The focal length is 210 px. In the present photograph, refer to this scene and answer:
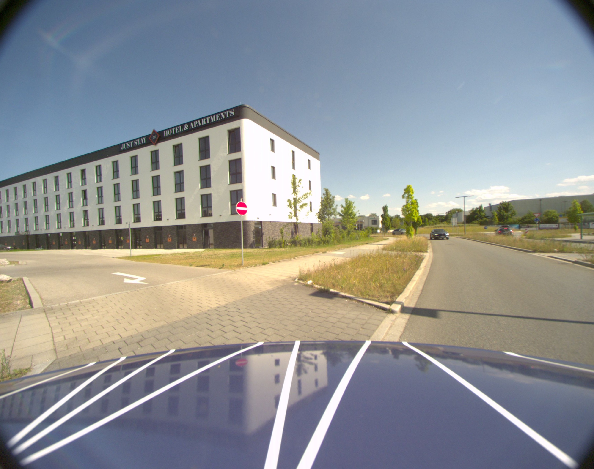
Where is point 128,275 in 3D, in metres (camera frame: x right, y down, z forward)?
(-7.46, 1.69, 9.18)

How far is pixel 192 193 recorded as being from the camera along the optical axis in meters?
23.8

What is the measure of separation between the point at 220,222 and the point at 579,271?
23728 millimetres

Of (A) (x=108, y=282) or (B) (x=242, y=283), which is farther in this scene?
(A) (x=108, y=282)

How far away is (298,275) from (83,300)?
5985 millimetres

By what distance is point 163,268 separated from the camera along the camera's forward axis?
421 inches

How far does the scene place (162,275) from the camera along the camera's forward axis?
8.33m

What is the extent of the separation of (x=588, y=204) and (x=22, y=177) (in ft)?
453

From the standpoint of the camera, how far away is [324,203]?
80.5 feet

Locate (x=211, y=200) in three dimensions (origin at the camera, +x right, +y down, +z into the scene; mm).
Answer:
(-9379, -3889, 22599)

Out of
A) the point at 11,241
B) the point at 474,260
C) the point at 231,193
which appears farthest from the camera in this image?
the point at 11,241

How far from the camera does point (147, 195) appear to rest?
26.7 metres

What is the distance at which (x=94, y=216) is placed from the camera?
31.5 metres

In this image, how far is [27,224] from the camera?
40.6 m

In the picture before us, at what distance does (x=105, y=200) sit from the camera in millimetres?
30199

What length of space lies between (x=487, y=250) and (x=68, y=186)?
2185 inches

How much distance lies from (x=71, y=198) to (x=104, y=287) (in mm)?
42620

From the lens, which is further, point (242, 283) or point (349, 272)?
point (349, 272)

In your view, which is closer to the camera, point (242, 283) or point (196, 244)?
point (242, 283)

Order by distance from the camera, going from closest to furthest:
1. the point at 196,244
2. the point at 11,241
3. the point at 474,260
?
the point at 474,260 < the point at 196,244 < the point at 11,241

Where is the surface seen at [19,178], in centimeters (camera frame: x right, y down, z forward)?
(-5468, -1139, 4089)

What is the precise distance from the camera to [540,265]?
854 cm

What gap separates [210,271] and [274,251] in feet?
24.0
